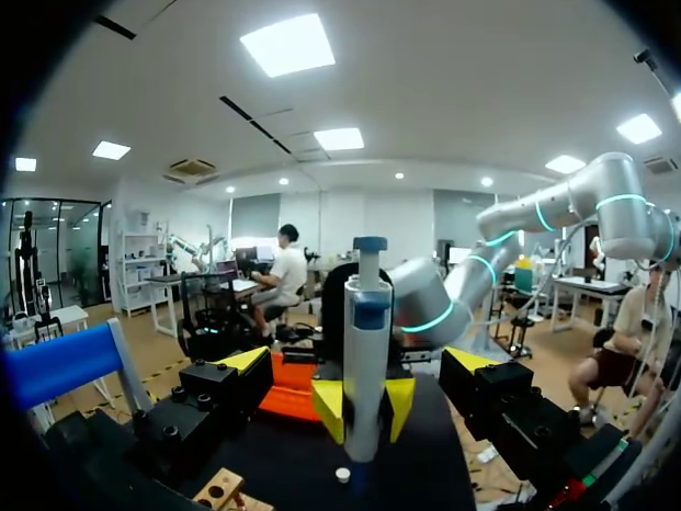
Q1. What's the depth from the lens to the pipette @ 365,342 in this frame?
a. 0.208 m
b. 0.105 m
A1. b

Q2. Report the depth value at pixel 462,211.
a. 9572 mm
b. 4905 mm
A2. b

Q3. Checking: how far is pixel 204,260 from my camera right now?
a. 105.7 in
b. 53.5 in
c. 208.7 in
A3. a

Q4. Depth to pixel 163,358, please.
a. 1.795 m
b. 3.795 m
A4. a

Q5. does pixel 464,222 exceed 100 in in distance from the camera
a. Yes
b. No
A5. a

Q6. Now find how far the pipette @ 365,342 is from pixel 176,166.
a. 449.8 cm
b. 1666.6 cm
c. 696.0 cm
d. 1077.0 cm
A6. a

